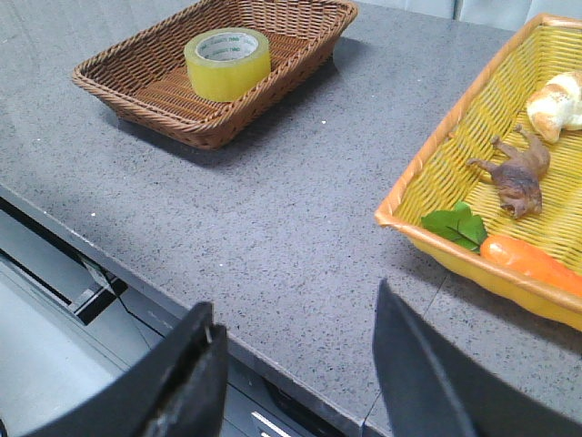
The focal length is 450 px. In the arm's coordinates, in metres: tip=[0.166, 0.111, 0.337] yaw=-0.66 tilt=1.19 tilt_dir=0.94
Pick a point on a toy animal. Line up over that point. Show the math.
Toy animal: pixel (518, 172)
Where the gripper would land: below the image
Offset right in the image ≈ 0.192 m
Offset up in the image ≈ 0.259 m
Image right, in the arm's axes = (cos(yaw), sin(yaw)) = (cos(-0.66), sin(-0.66)) = (0.790, -0.613)
Image up, in the arm's axes = (-sin(yaw), cos(yaw)) = (0.613, 0.790)
Move = offset right · image right + offset up · image up = 0.192 · (0.790, -0.613) + 0.259 · (0.613, 0.790) = (0.310, 0.087) m
Goal = tip + move = (0.166, 0.111) + (0.310, 0.087) = (0.476, 0.198) m
Distance to move = √(0.310² + 0.087²) = 0.322 m
Already lined up (within 0.02 m)? 0.322 ≥ 0.02, so no
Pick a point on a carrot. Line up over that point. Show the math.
Carrot: pixel (531, 262)
Where the gripper would land: below the image
Offset right in the image ≈ 0.165 m
Offset up in the image ≈ 0.157 m
Image right, in the arm's axes = (cos(yaw), sin(yaw)) = (cos(-0.66), sin(-0.66)) = (0.790, -0.613)
Image up, in the arm's axes = (-sin(yaw), cos(yaw)) = (0.613, 0.790)
Move = offset right · image right + offset up · image up = 0.165 · (0.790, -0.613) + 0.157 · (0.613, 0.790) = (0.227, 0.023) m
Goal = tip + move = (0.166, 0.111) + (0.227, 0.023) = (0.393, 0.134) m
Distance to move = √(0.227² + 0.023²) = 0.228 m
Already lined up (within 0.02 m)? 0.228 ≥ 0.02, so no
